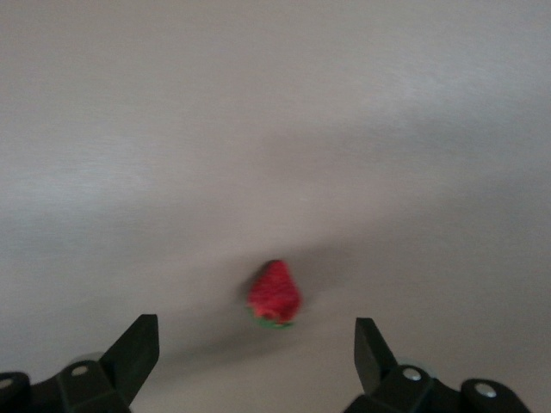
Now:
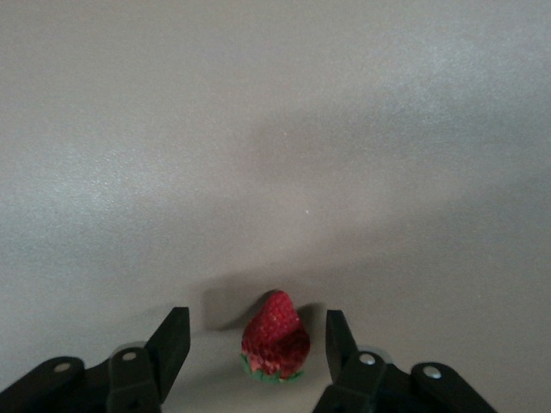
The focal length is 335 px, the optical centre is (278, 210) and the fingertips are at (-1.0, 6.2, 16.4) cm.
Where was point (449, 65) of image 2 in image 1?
[415, 93]
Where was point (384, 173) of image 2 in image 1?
[364, 172]
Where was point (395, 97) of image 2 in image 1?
[374, 115]
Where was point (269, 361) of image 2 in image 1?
[270, 311]
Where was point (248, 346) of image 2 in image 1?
[252, 299]
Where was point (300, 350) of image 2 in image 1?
[297, 302]
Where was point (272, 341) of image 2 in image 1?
[273, 296]
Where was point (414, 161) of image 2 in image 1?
[386, 164]
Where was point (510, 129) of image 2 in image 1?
[460, 145]
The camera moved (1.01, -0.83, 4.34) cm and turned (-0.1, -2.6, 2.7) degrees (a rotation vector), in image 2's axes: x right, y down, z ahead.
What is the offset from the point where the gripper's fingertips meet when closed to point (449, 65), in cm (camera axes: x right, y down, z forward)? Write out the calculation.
Same point in image 1: (415, 93)
Lens distortion: small
Corrected for the turn = (415, 93) rotated by (0.1, 2.6, -2.7) degrees = (427, 83)
Shift in x = 427 − 449 = -22 px
Pixels from centre = 427 − 278 = 149 px
Depth = (focal length × move right − pixels from centre × move ahead) / shift = (335 × 1.01 − 149 × 4.34) / (-22) = (338.35 − 646.66) / (-22) = -308.31 / (-22) = 14.0 cm
Right of the camera ≈ 7.3 cm
Down from the camera ≈ -6.1 cm
Offset = (right, down, depth) − fingertips = (7.3, -6.1, 14.0) − (-1.0, 6.2, 16.4) = (8.3, -12.3, -2.4) cm
Between the fingers? no
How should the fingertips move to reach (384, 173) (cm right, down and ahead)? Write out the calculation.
Same point in image 1: (364, 172)
Lens distortion: small
Corrected for the turn = (364, 172) rotated by (0.1, 2.6, -2.7) degrees = (378, 166)
Shift in y = 166 − 173 = -7 px, too small to triangulate
Estimated depth ≈ 15.3 cm
Right of the camera = (x − centre x) × depth / focal length = (384 − 278) × 15.3 / 335 = 4.8 cm
Down from the camera = (y − centre y) × depth / focal length = (173 − 210) × 15.3 / 335 = -1.7 cm
Offset = (right, down, depth) − fingertips = (4.8, -1.7, 15.3) − (-1.0, 6.2, 16.4) = (5.8, -7.9, -1.1) cm
Between the fingers? no
